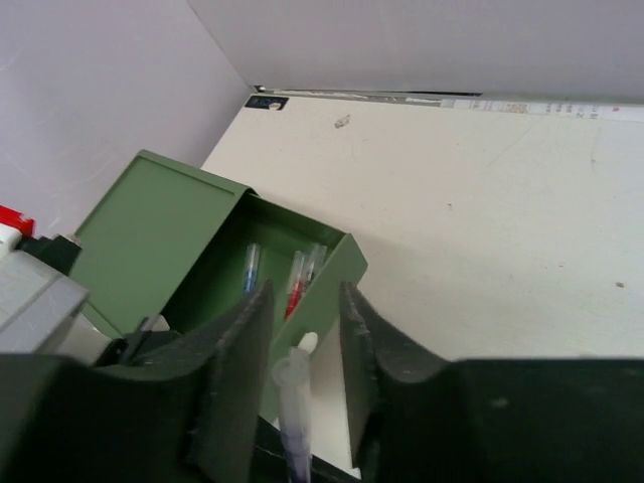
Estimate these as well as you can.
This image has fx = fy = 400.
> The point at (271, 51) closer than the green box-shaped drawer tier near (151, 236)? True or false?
false
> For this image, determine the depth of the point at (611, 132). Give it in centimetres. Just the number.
48.2
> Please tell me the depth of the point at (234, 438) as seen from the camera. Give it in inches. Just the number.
3.9
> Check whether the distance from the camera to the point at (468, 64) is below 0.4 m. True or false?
false
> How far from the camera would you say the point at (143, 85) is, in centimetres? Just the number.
70.1
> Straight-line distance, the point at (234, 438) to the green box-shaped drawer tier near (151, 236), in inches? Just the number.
13.4
